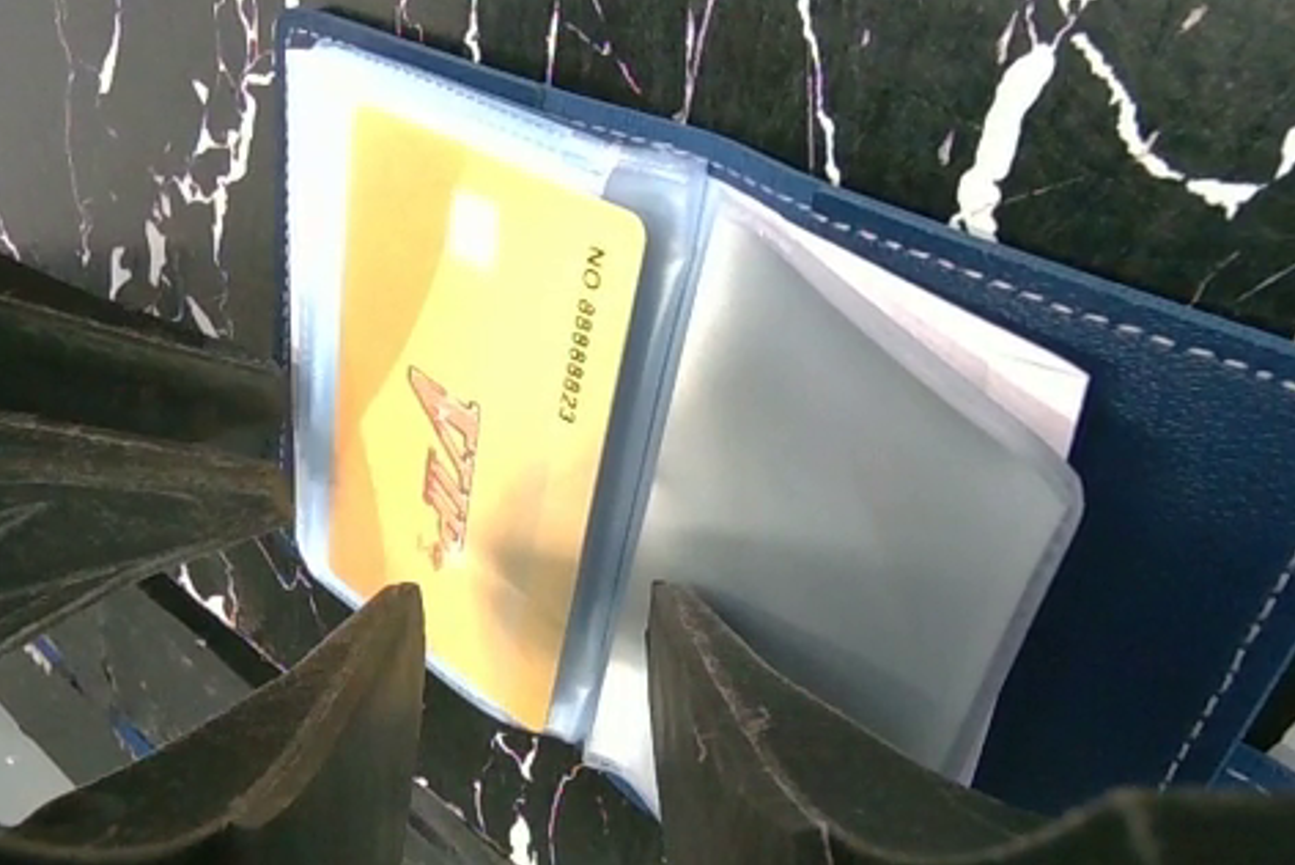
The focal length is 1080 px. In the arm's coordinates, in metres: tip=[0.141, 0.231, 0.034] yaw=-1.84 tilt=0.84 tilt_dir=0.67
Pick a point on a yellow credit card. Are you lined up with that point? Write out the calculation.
Yellow credit card: at (476, 418)
Where the gripper would land if lowered straight down: (579, 587)
Offset right in the image ≈ -0.020 m
Offset up in the image ≈ 0.021 m
Image right, in the arm's axes = (cos(yaw), sin(yaw)) = (cos(-1.84), sin(-1.84)) = (-0.266, -0.964)
Image up, in the arm's axes = (-sin(yaw), cos(yaw)) = (0.964, -0.266)
Move = offset right * image right + offset up * image up = -0.020 * (-0.266, -0.964) + 0.021 * (0.964, -0.266) = (0.026, 0.014) m
Goal = tip + move = (0.141, 0.231) + (0.026, 0.014) = (0.167, 0.245) m
Distance to move = sqrt(0.026^2 + 0.014^2) = 0.030 m
Lined up (within 0.02 m)? 0.030 >= 0.02, so no
